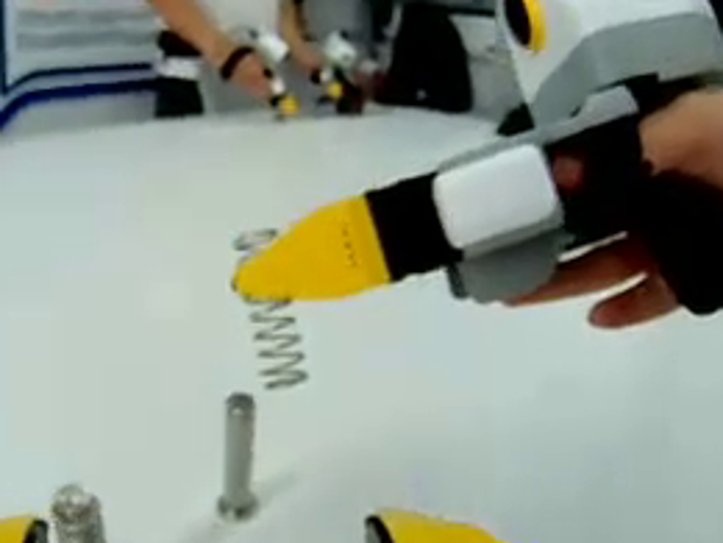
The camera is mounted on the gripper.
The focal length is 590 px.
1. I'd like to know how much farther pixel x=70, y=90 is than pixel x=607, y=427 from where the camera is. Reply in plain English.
Roughly 1.818 metres.
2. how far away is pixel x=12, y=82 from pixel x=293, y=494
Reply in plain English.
~2.252 metres
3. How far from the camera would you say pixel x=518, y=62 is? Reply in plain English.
It's roughly 0.215 metres from the lens.
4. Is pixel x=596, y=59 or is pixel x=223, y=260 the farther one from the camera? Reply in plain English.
The farther one is pixel x=223, y=260.
